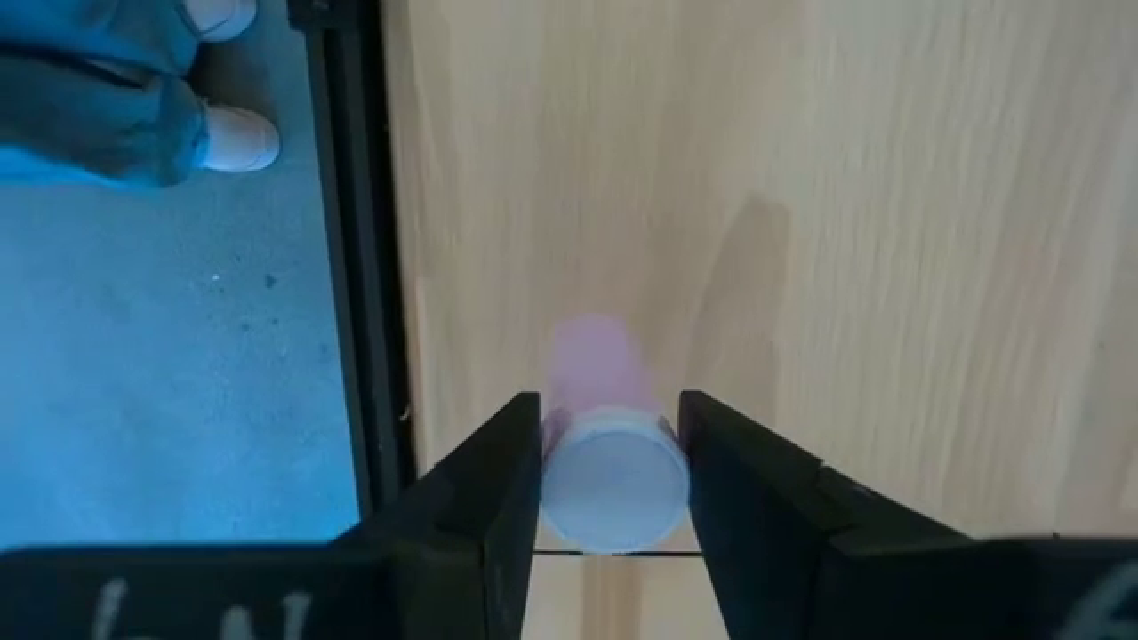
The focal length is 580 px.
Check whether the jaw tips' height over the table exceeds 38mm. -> Yes.
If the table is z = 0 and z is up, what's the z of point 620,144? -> Its height is 0mm.
